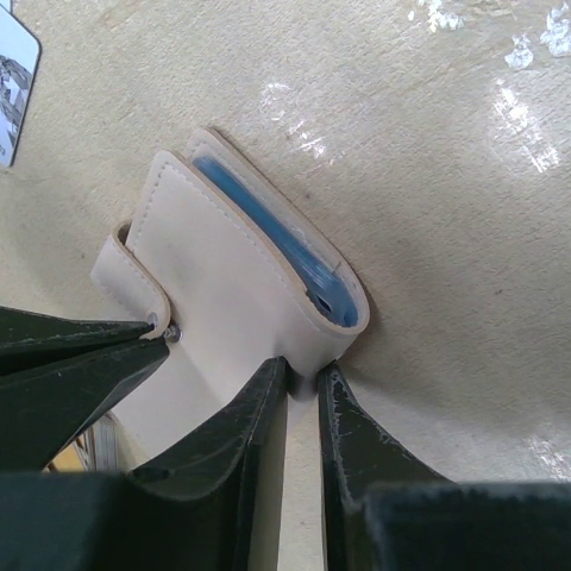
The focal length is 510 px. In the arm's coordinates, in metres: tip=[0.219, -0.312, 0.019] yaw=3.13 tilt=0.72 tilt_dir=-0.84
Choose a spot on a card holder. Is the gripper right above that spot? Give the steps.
Card holder: at (219, 264)
Going straight down, the gripper lands at: (319, 361)
Error right in the image ≈ -0.024 m
Error up in the image ≈ 0.031 m
Image right, in the arm's axes = (cos(yaw), sin(yaw)) = (cos(3.13), sin(3.13)) = (-1.000, 0.012)
Image up, in the arm's axes = (-sin(yaw), cos(yaw)) = (-0.012, -1.000)
Move = error right · image right + error up · image up = -0.024 · (-1.000, 0.012) + 0.031 · (-0.012, -1.000) = (0.024, -0.031) m
New position = tip + move = (0.219, -0.312) + (0.024, -0.031) = (0.243, -0.343) m
Length of the move = √(0.024² + (-0.031)²) = 0.039 m
Lined up (within 0.02 m)? 0.039 ≥ 0.02, so no
